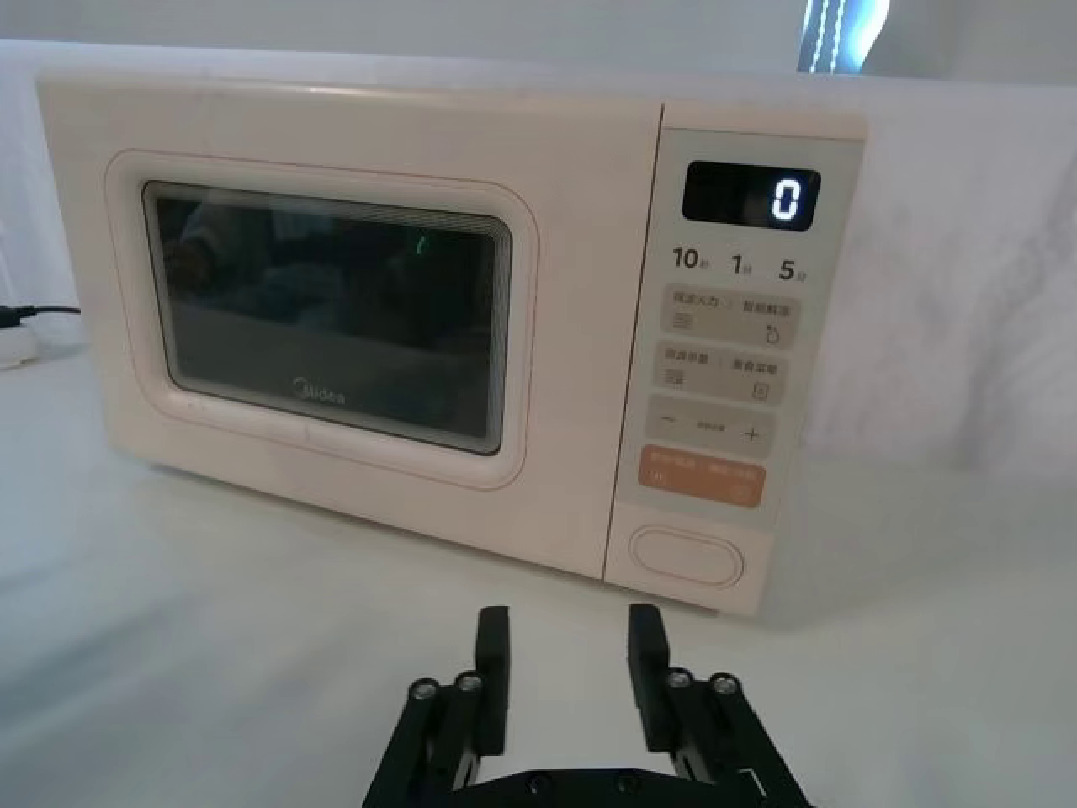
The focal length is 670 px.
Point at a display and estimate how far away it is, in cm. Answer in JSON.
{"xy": [771, 197], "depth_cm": 26.9}
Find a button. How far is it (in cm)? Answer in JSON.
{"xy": [690, 556], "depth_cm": 33.6}
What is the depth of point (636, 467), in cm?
32.9
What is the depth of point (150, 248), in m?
0.385
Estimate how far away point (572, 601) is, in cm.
36.1
